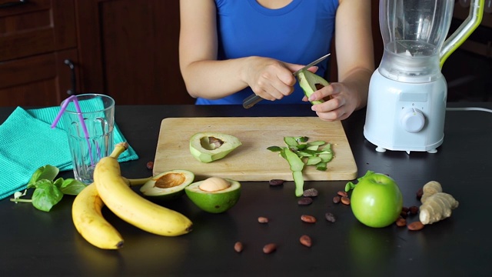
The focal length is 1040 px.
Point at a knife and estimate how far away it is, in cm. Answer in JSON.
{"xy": [258, 98], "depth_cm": 192.6}
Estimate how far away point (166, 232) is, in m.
1.56
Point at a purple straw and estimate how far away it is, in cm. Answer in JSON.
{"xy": [79, 118], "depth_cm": 170.0}
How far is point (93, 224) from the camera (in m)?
1.55
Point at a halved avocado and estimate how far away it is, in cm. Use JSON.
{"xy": [167, 184], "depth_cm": 169.1}
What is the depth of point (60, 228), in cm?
159.5
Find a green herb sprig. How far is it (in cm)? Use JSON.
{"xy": [48, 188], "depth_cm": 165.4}
